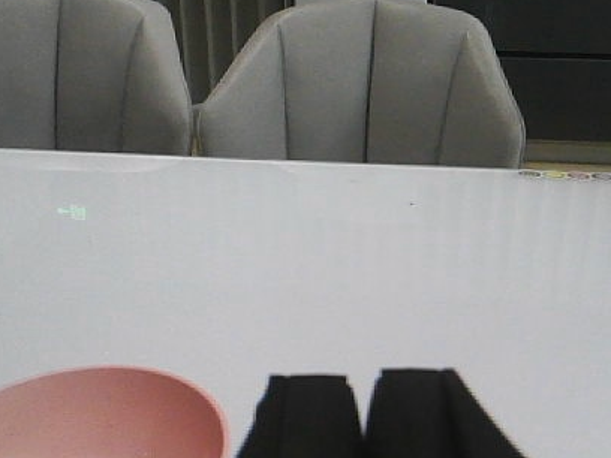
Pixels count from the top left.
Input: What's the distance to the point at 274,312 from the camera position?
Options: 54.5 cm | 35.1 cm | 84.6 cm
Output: 54.5 cm
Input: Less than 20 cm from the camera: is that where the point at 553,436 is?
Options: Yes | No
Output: No
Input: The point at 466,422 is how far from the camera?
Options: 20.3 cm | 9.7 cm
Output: 9.7 cm
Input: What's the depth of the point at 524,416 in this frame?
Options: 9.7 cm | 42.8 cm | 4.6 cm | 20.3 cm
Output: 42.8 cm
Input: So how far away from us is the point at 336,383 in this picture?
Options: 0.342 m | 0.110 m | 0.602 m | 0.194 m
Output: 0.110 m
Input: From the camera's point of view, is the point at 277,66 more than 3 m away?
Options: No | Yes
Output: No
